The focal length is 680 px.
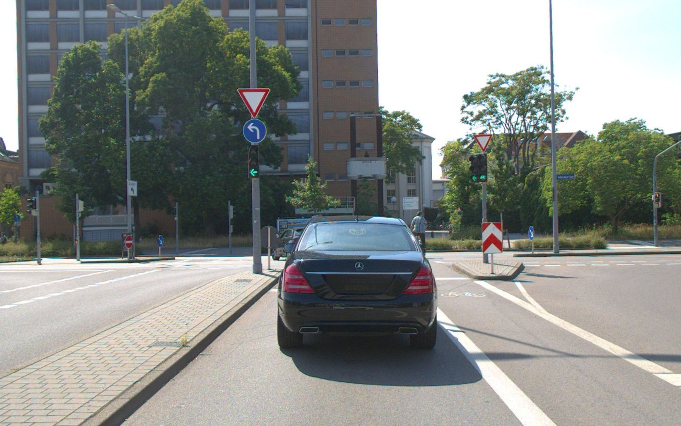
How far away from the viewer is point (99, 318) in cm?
1065

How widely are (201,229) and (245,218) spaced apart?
18.7ft

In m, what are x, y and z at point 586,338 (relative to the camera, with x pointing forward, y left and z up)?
(8.68, -3.14, -1.53)

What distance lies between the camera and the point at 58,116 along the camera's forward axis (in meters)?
54.6

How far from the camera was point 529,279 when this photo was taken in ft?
54.9

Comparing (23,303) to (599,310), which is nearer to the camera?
(599,310)

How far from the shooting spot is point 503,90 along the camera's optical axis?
72.1m

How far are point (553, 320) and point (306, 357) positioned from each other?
4.80m

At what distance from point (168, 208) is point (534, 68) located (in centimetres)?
4076

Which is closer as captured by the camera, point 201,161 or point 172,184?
point 172,184

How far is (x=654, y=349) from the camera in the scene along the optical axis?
7.97m

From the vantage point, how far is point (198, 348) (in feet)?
24.8

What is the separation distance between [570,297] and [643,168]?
3545 centimetres

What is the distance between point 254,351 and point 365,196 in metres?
60.6

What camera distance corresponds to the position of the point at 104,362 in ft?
22.1

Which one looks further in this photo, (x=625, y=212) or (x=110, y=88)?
(x=110, y=88)

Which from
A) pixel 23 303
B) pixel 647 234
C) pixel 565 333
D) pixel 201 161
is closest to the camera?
pixel 565 333

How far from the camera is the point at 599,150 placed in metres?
46.8

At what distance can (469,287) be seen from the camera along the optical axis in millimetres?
15062

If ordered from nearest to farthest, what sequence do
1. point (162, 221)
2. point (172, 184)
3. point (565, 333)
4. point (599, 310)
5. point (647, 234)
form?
point (565, 333)
point (599, 310)
point (647, 234)
point (172, 184)
point (162, 221)

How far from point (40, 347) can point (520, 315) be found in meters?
6.89

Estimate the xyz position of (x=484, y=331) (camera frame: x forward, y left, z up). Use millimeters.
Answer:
(9301, -1971, -1536)

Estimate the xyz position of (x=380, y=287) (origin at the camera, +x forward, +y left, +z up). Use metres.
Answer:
(7.06, -0.42, -0.73)
